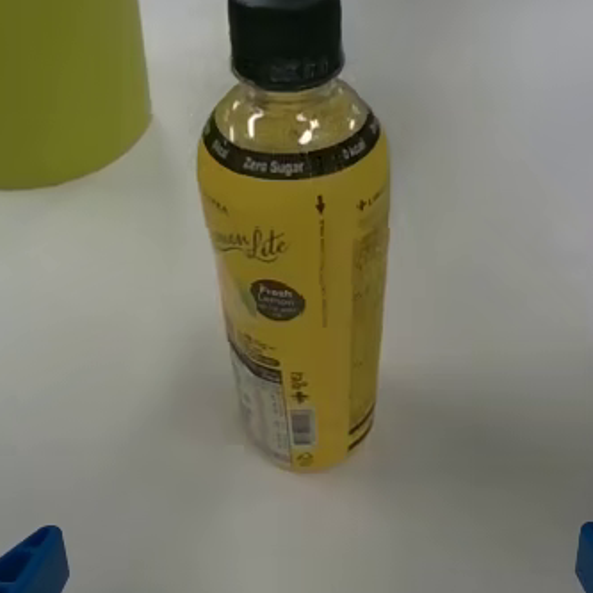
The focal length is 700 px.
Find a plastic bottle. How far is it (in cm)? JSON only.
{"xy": [289, 287], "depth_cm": 22.6}
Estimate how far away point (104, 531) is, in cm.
30.6
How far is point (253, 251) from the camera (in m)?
0.22
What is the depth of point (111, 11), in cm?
41.9
